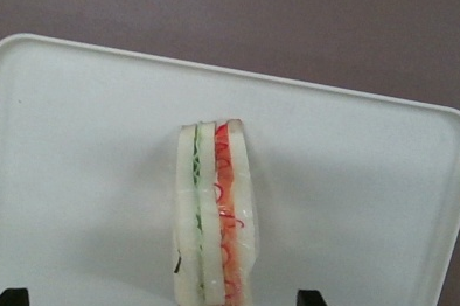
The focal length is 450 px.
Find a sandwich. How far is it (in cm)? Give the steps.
Location: (216, 233)
Opposite edges: (173, 230), (255, 227)
Size in pixels = sqrt((255 - 173)^2 + (230 - 227)^2) = 82 px
Physical size: about 5.6 cm
Depth = focal length * physical size / size in pixels = 450 * 5.6 / 82 = 30.7 cm
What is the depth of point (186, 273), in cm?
29.9
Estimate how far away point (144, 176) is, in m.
0.353
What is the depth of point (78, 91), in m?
0.341
